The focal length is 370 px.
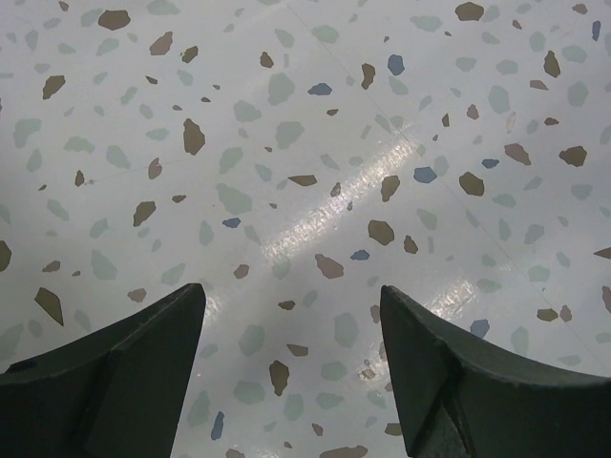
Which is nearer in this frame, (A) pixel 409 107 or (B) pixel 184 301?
(B) pixel 184 301

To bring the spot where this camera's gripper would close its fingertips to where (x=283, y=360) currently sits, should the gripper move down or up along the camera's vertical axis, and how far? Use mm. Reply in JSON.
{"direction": "down", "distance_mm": 54}

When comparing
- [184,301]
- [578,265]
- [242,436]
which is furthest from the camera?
[578,265]

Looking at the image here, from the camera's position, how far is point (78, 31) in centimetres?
25.2

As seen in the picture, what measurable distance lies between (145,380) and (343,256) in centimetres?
15.9

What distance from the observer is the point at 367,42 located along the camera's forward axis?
261mm

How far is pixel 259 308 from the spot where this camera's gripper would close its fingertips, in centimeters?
9.1

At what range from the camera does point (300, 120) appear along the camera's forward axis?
251mm

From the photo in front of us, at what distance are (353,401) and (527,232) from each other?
15.9 centimetres

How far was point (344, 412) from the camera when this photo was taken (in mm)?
226

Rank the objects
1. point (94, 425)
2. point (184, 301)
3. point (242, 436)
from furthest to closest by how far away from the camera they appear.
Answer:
1. point (242, 436)
2. point (184, 301)
3. point (94, 425)

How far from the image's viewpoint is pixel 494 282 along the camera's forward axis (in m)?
0.24

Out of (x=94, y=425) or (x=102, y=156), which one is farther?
(x=102, y=156)

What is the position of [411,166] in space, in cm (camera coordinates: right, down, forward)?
(6.7, -4.4, 25.0)

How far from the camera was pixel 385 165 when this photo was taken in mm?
249

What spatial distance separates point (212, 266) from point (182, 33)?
0.535ft

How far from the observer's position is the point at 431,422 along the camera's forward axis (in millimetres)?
88

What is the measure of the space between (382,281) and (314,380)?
0.07 m

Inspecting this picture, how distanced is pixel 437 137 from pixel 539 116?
77 millimetres

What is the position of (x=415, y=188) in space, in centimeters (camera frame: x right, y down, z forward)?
(6.9, -2.9, 24.8)

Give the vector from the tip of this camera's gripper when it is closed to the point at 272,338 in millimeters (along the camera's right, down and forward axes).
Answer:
(-16, 41, 82)

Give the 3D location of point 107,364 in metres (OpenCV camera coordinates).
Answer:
(-0.043, 0.028, 0.077)

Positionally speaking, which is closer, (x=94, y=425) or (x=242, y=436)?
(x=94, y=425)

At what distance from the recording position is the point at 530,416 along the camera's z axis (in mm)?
50

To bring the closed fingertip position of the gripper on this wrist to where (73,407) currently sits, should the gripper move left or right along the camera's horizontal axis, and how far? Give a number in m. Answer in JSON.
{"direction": "left", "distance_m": 0.034}

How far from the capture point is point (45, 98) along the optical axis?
0.803ft

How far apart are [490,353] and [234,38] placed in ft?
0.84
